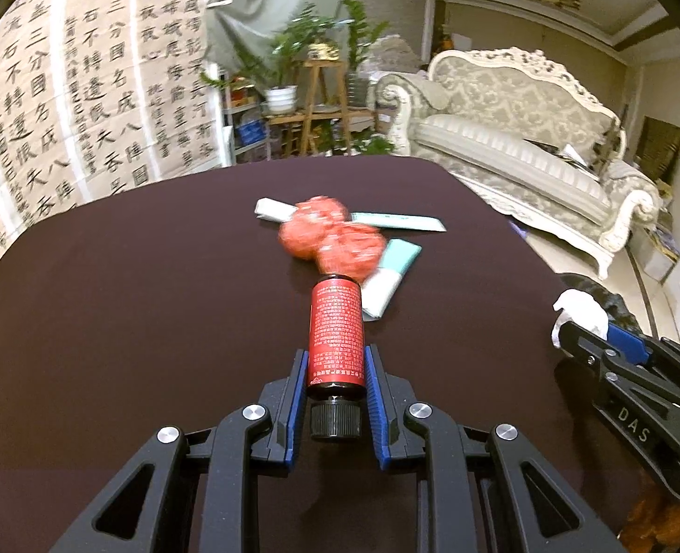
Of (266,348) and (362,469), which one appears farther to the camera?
(266,348)

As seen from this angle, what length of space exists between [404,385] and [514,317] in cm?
14.9

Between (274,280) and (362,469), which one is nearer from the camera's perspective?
(362,469)

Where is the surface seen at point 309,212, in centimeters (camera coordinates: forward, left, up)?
(20.0, 2.1, 4.6)

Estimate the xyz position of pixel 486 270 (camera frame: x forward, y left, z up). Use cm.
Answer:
(22.7, -12.8, 0.6)

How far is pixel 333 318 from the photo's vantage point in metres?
0.116

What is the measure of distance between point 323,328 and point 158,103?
3.708 feet

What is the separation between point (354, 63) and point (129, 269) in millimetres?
1490

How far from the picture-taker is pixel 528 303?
200 mm

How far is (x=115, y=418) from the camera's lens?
11.5 cm

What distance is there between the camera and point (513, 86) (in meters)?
1.436

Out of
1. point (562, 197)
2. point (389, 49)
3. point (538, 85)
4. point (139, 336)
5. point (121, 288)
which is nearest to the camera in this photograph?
point (139, 336)

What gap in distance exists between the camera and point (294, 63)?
3.588 feet

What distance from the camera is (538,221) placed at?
1.338 metres

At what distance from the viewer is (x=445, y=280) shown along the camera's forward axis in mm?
215

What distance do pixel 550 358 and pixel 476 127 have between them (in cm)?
164.4

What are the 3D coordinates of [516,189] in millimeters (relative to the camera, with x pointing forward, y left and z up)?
(1338, -992, 499)

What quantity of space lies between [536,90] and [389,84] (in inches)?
43.84

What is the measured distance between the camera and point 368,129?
2590mm

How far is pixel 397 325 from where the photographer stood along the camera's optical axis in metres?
0.180

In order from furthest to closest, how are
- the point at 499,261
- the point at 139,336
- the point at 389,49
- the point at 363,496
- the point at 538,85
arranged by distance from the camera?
1. the point at 389,49
2. the point at 538,85
3. the point at 499,261
4. the point at 139,336
5. the point at 363,496

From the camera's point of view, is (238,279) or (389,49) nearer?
(238,279)

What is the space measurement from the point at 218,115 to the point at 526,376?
1.315 metres
